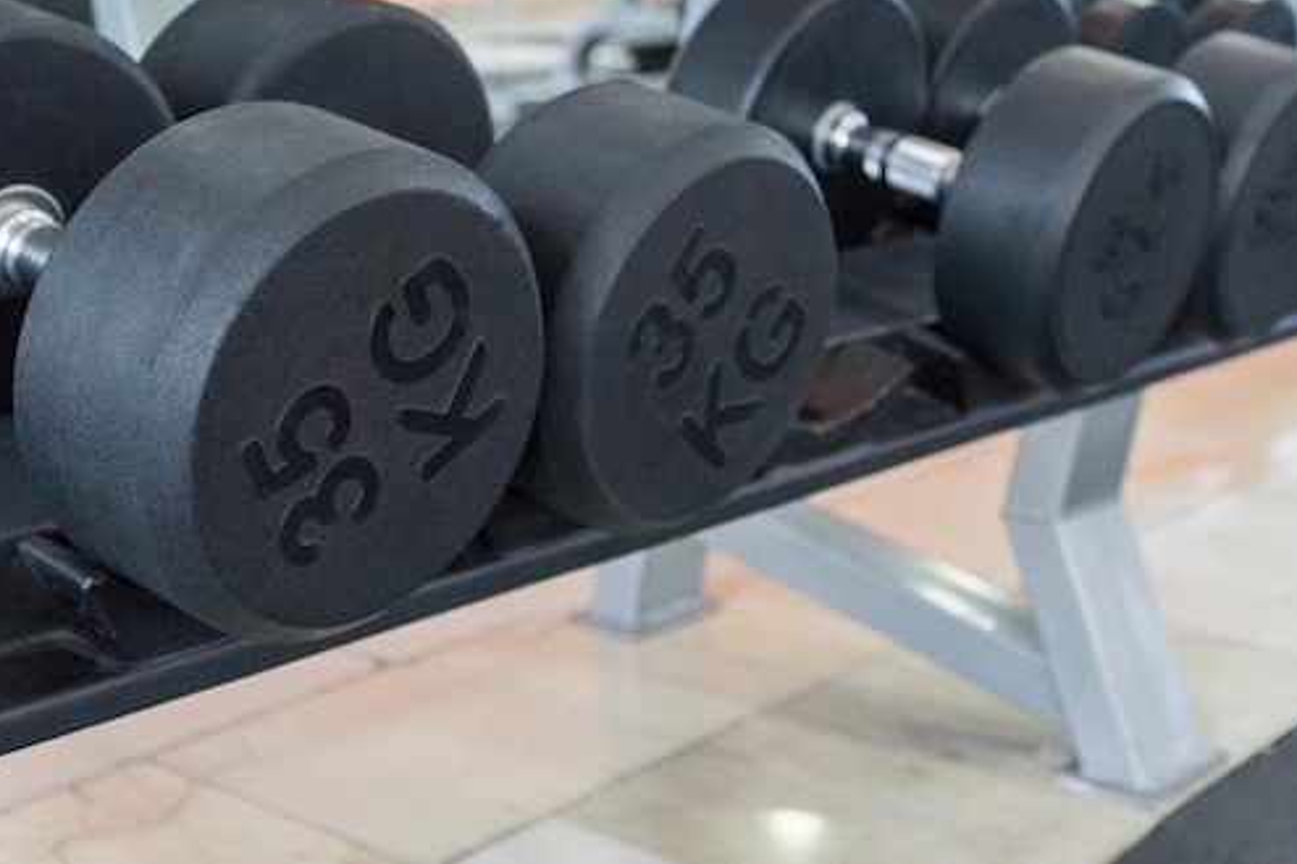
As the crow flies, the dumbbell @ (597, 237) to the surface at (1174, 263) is 44 cm.
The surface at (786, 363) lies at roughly 145 cm from the camera.
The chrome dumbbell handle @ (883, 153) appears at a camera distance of 172 cm.
